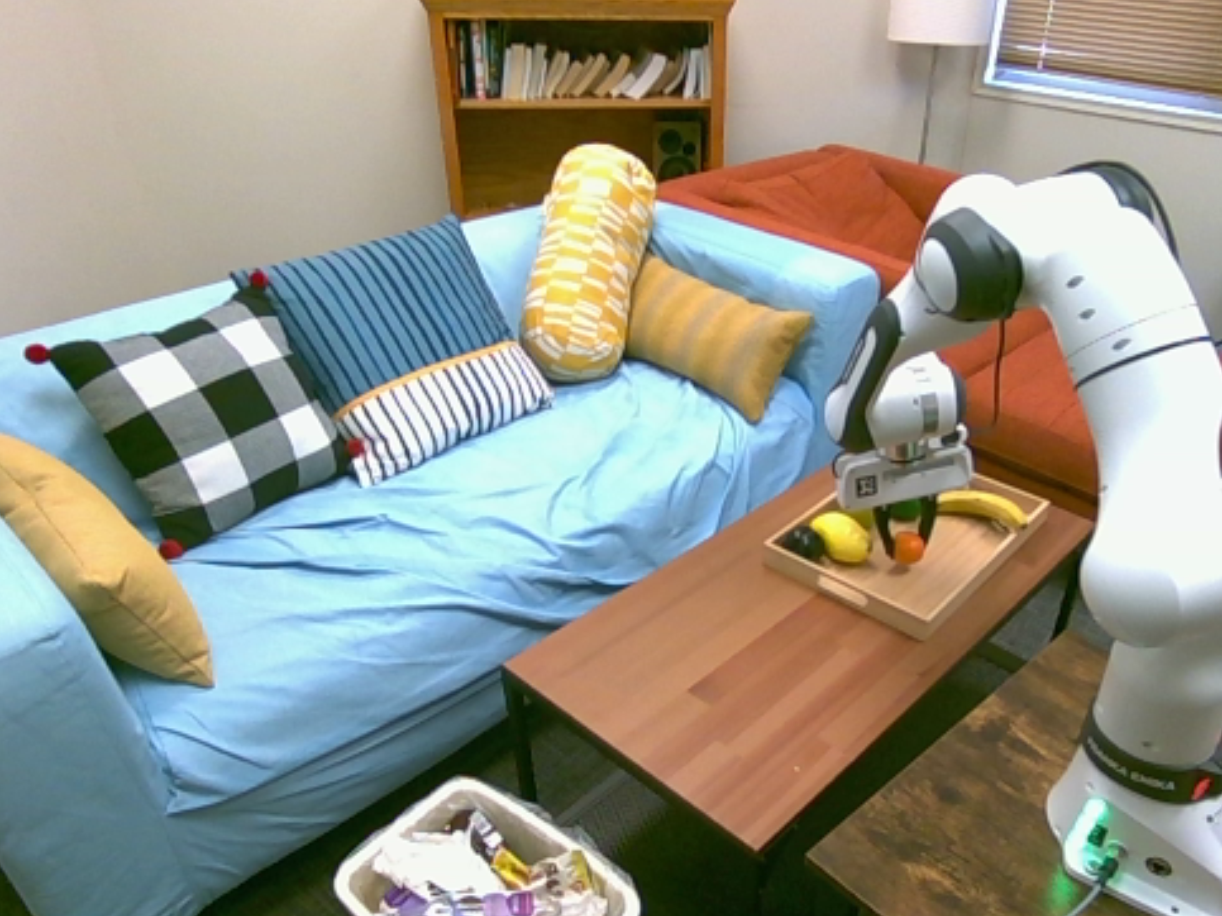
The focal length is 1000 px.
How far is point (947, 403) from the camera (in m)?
1.268
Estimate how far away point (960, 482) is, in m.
1.458
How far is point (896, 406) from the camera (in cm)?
125.8
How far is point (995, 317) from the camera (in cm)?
108.3
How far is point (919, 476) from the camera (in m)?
1.442
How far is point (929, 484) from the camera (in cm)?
145.1
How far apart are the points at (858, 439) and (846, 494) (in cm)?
18.1
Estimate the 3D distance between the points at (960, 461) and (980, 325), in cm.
37.8
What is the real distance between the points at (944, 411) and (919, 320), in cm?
19.5
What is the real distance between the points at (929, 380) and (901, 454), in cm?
15.0
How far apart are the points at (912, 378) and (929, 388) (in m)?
0.026
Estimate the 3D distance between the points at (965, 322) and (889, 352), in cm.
9.4
